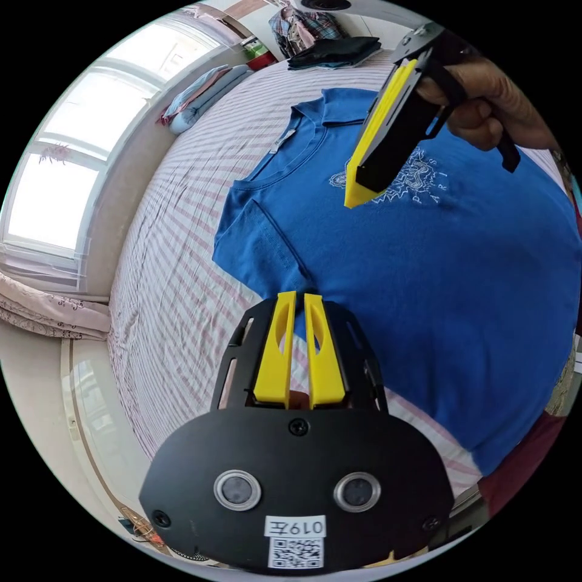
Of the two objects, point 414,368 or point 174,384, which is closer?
point 414,368

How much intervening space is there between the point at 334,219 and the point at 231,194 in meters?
0.412

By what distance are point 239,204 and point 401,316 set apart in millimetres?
613

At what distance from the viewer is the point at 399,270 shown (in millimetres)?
316

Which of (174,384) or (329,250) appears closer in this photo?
(329,250)

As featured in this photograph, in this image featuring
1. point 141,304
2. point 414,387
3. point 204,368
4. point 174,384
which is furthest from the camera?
point 141,304

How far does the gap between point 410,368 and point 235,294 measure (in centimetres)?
53.3

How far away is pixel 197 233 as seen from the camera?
71.5cm

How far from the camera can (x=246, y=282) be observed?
49.0 centimetres

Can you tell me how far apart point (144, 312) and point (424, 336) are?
4.989 ft

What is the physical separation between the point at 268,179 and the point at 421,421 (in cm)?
82.3

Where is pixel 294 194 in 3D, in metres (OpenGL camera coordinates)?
(0.006, 0.296, -0.455)

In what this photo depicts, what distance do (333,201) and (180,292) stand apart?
768mm

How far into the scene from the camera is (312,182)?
0.432 metres

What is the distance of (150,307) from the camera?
91.2 cm

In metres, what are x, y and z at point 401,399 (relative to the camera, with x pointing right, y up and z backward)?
(0.240, -0.232, -0.291)

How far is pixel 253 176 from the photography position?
558 mm

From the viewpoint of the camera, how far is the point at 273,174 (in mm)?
503

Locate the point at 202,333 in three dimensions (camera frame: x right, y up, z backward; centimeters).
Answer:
(-36.3, -15.3, -61.9)

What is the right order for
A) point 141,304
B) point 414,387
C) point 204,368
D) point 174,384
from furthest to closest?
point 141,304, point 174,384, point 204,368, point 414,387

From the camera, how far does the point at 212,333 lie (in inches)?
23.29

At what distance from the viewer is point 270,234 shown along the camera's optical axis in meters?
0.468
